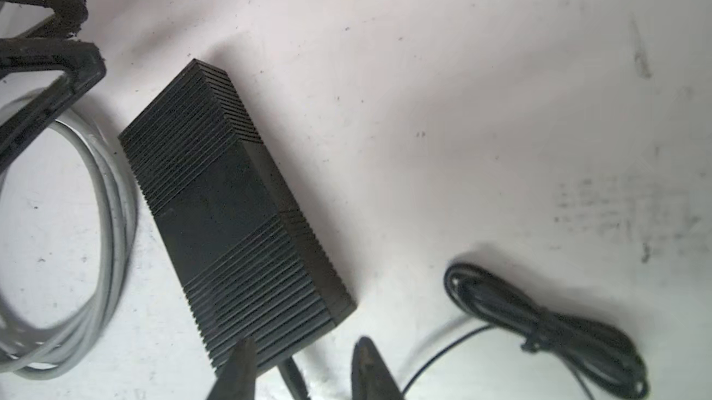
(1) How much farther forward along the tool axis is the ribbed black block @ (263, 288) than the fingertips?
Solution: Around 5.7 centimeters to go.
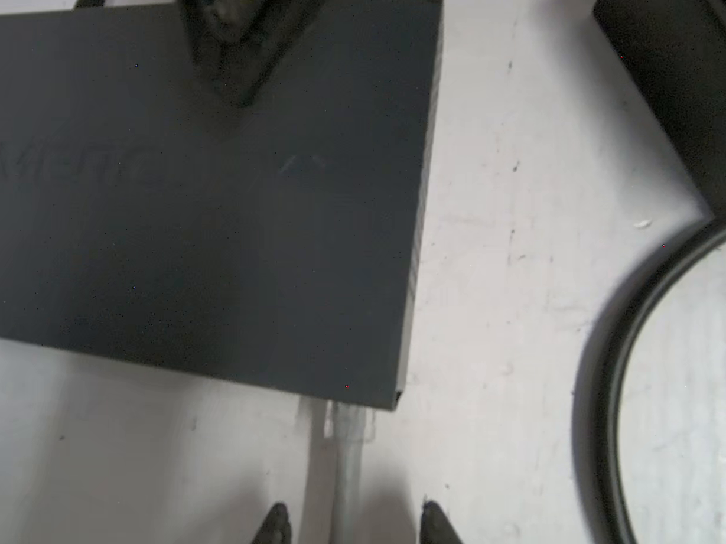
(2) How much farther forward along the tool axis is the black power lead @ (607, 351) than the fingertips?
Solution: Around 2.2 centimeters to go.
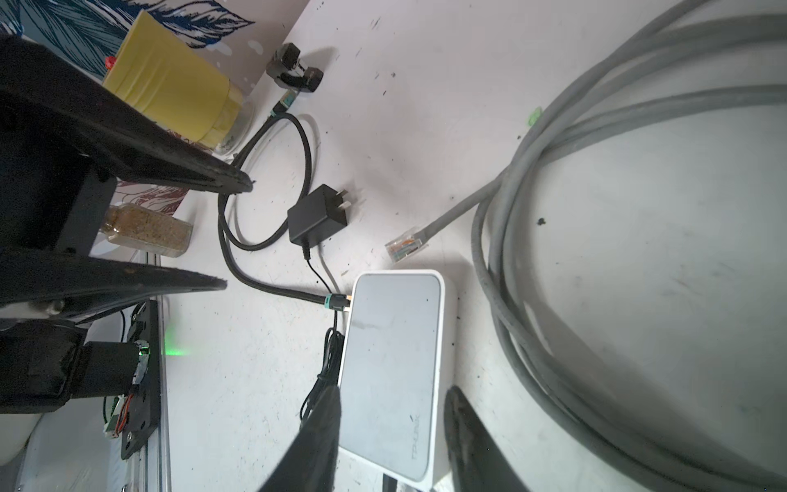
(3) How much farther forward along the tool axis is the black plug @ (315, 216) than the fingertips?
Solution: Around 16.4 centimeters to go.
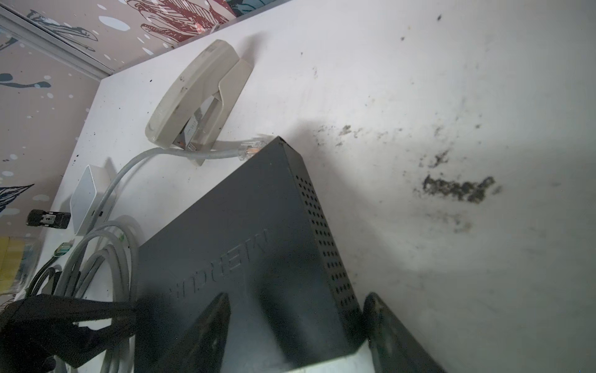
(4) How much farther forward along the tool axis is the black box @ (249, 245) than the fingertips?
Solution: Around 2.7 centimeters to go.
